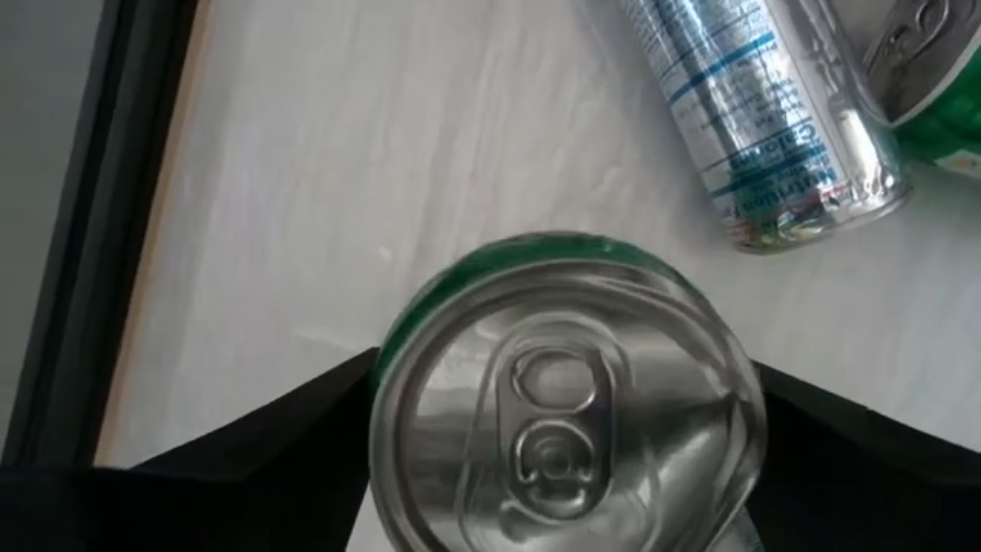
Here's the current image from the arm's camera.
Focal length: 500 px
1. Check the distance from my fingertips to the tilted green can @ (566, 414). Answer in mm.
38 mm
